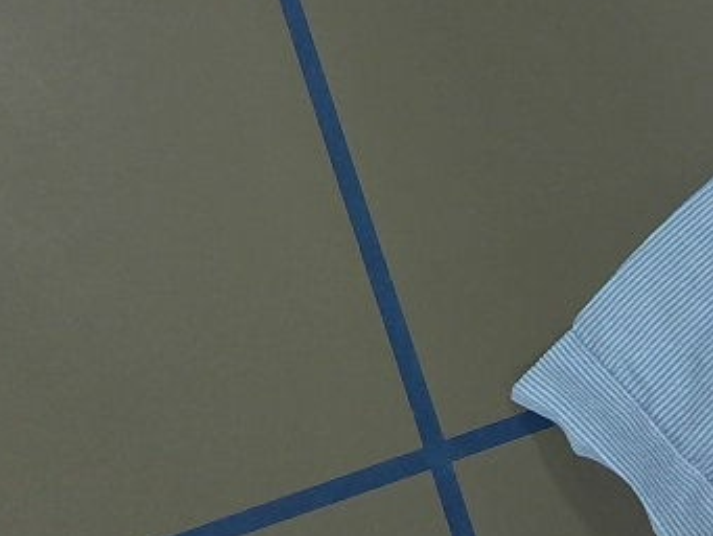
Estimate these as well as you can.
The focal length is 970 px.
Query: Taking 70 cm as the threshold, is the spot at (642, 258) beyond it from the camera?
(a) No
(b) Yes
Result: a
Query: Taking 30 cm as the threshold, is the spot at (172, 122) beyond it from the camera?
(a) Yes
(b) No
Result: a
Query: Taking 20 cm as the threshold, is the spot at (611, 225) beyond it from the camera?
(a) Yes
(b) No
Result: a
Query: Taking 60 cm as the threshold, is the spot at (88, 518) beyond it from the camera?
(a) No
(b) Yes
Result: a
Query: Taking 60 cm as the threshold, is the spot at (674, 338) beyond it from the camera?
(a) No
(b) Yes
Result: a
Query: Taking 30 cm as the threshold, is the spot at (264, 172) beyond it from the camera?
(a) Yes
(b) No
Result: a
